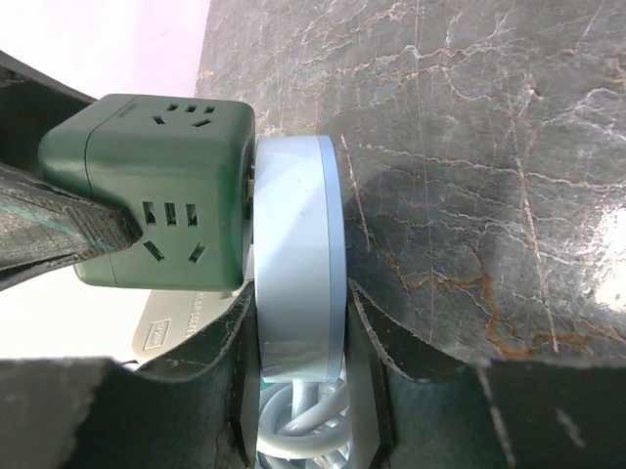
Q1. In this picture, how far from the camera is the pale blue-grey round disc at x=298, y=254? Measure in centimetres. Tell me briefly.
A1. In camera coordinates, the pale blue-grey round disc at x=298, y=254 has a depth of 11.4 centimetres.

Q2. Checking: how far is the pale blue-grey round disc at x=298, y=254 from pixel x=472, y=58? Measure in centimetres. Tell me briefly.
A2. The distance from the pale blue-grey round disc at x=298, y=254 to pixel x=472, y=58 is 9.8 centimetres.

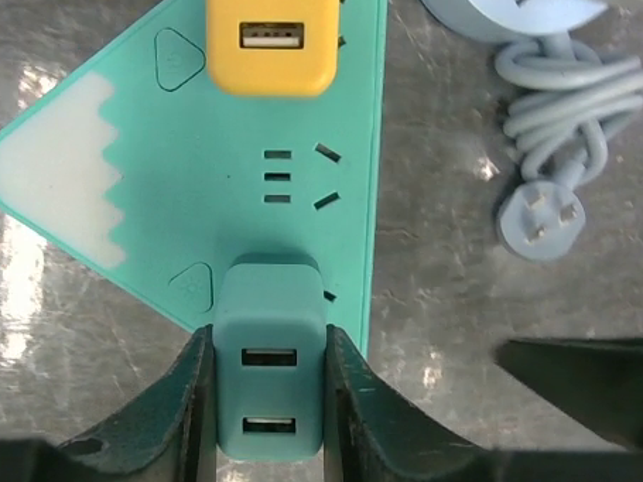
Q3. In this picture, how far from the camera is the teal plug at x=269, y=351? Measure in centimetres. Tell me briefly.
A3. In camera coordinates, the teal plug at x=269, y=351 has a depth of 12.5 centimetres.

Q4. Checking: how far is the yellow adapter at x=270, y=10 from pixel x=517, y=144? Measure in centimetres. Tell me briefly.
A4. The distance from the yellow adapter at x=270, y=10 to pixel x=517, y=144 is 17.6 centimetres.

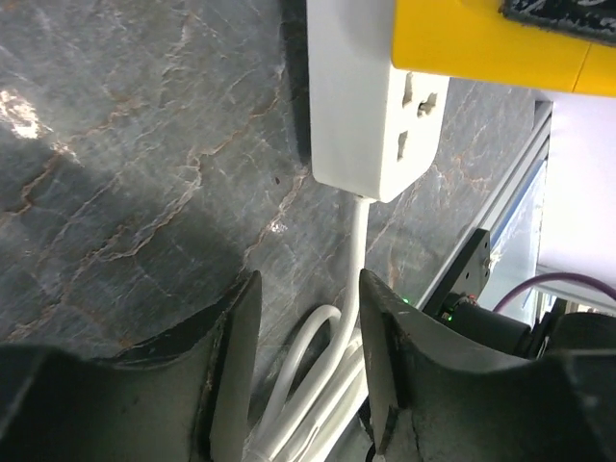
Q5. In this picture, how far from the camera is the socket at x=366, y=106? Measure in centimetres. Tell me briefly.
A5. In camera coordinates, the socket at x=366, y=106 has a depth of 11.9 centimetres.

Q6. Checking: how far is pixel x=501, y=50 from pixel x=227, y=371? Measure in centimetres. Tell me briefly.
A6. The distance from pixel x=501, y=50 to pixel x=227, y=371 is 9.6 centimetres.

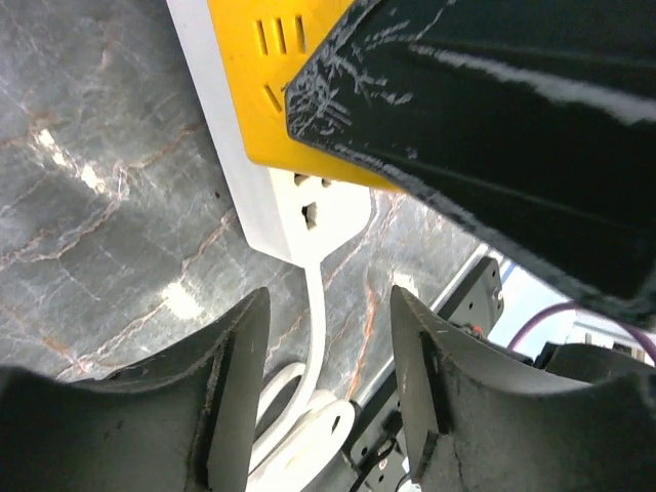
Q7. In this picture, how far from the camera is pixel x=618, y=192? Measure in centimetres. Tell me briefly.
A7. In camera coordinates, pixel x=618, y=192 has a depth of 4.8 centimetres.

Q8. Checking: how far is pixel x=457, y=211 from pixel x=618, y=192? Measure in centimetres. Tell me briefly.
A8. The distance from pixel x=457, y=211 to pixel x=618, y=192 is 2.2 centimetres.

